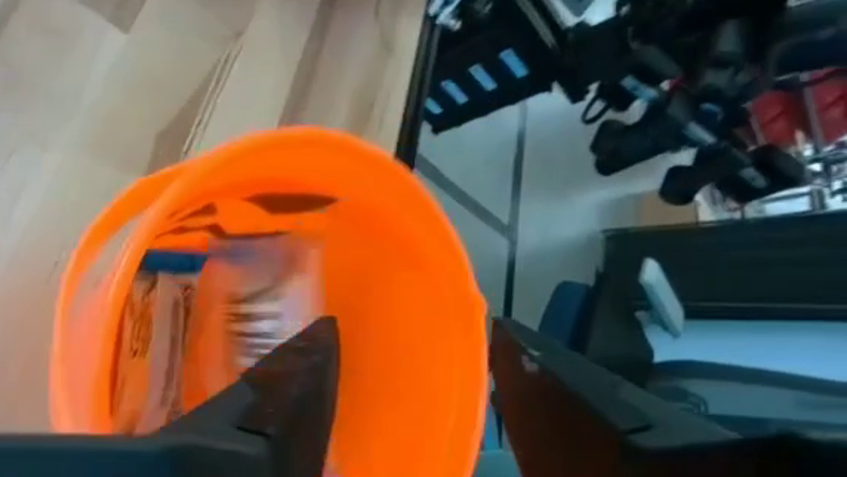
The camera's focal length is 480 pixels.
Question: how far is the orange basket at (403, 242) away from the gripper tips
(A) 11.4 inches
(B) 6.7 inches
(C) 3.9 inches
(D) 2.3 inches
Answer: (C)

